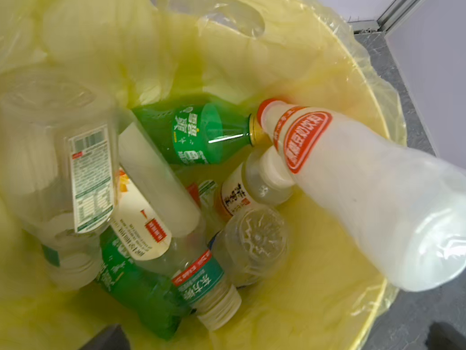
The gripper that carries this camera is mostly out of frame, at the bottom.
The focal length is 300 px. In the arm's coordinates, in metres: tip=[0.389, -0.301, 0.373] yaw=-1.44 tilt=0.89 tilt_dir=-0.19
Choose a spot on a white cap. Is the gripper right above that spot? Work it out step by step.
White cap: pixel (213, 318)
Going straight down, the gripper lands at: (182, 314)
Offset right in the picture ≈ 0.025 m
Offset up in the picture ≈ -0.002 m
Picture right, in the arm's axes = (cos(yaw), sin(yaw)) = (cos(-1.44), sin(-1.44)) = (0.130, -0.991)
Picture up, in the arm's axes = (-sin(yaw), cos(yaw)) = (0.991, 0.130)
Move = offset right × picture right + offset up × picture up = 0.025 × (0.130, -0.991) + (-0.002) × (0.991, 0.130) = (0.001, -0.025) m
New position = tip + move = (0.389, -0.301) + (0.001, -0.025) = (0.390, -0.326) m
Length of the move = √(0.001² + (-0.025)²) = 0.025 m
Lined up (within 0.02 m)? 0.025 ≥ 0.02, so no
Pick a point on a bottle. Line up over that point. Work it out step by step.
Bottle: pixel (198, 133)
Going straight down, the gripper lands at: (182, 314)
Offset right in the picture ≈ -0.004 m
Offset up in the picture ≈ 0.157 m
Picture right, in the arm's axes = (cos(yaw), sin(yaw)) = (cos(-1.44), sin(-1.44)) = (0.130, -0.991)
Picture up, in the arm's axes = (-sin(yaw), cos(yaw)) = (0.991, 0.130)
Move = offset right × picture right + offset up × picture up = -0.004 × (0.130, -0.991) + 0.157 × (0.991, 0.130) = (0.155, 0.024) m
New position = tip + move = (0.389, -0.301) + (0.155, 0.024) = (0.544, -0.277) m
Length of the move = √(0.155² + 0.024²) = 0.157 m
Lined up already (within 0.02 m)? 0.157 ≥ 0.02, so no
